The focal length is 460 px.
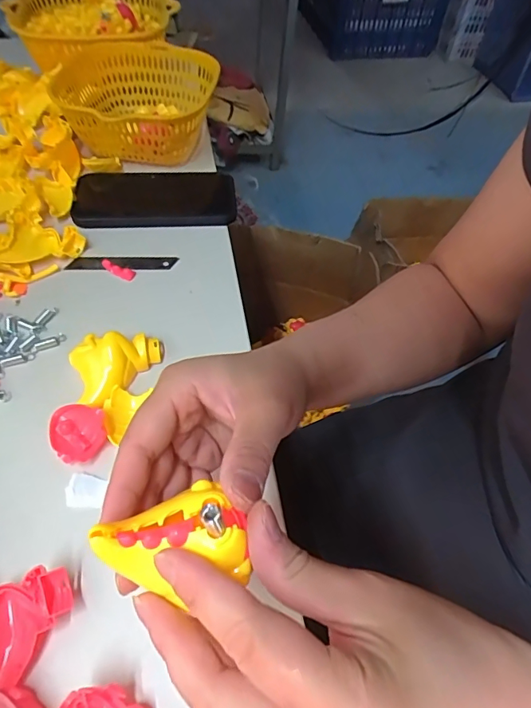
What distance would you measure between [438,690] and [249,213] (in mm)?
1536

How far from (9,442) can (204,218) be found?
0.880ft

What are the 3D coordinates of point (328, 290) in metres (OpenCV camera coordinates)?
(0.139, -0.141, 1.027)

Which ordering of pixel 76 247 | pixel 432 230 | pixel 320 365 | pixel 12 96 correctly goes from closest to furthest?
pixel 320 365 < pixel 76 247 < pixel 12 96 < pixel 432 230

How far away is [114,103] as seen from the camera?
0.578 metres

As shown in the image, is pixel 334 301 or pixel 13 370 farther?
pixel 334 301

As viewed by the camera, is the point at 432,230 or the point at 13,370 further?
the point at 432,230

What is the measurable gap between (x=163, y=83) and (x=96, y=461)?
478 mm

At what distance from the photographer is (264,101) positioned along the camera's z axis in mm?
1904

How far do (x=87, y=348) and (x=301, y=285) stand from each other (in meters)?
0.719

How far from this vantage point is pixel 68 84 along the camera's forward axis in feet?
1.800

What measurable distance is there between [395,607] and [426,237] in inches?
48.74

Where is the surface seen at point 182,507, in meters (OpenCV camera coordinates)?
(-0.034, 0.063, 0.189)

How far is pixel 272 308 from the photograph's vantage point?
42.29 inches

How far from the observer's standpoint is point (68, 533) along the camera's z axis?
28.9 centimetres

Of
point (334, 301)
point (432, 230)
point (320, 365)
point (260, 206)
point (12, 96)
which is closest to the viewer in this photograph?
point (320, 365)

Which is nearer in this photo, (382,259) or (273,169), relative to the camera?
(382,259)

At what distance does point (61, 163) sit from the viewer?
0.482 m

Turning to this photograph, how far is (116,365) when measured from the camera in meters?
0.343

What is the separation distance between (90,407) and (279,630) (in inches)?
8.85

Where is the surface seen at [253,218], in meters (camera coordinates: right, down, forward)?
(-0.042, -0.462, 1.568)

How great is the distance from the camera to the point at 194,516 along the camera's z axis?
18.4 cm

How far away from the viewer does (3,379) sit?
352mm
